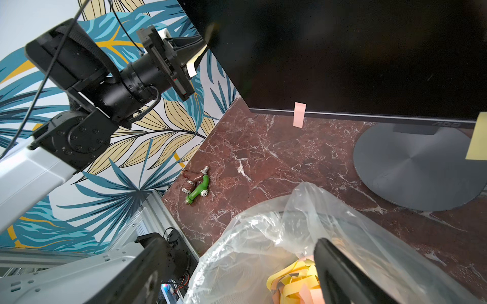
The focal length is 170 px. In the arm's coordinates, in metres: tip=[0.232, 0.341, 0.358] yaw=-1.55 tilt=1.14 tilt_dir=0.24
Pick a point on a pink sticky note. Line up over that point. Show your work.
Pink sticky note: pixel (300, 107)
Going straight down, the gripper lands at: (308, 271)
Error right in the picture ≈ 0.055 m (as if seen from straight overhead; perspective puts the point's pixel left of the landing spot)
Error up in the picture ≈ 0.230 m
Picture right, in the arm's axes = (cos(yaw), sin(yaw)) = (cos(-1.55), sin(-1.55)) = (0.021, -1.000)
Picture up, in the arm's axes = (-sin(yaw), cos(yaw)) = (1.000, 0.021)
Move = error right · picture right + error up · picture up = 0.055 · (0.021, -1.000) + 0.230 · (1.000, 0.021) = (0.231, -0.050) m
Goal = tip + move = (0.232, 0.341) + (0.231, -0.050) = (0.463, 0.291) m
Length of the move = √(0.231² + (-0.050)²) = 0.236 m
Already lined up (within 0.02 m)? 0.236 ≥ 0.02, so no
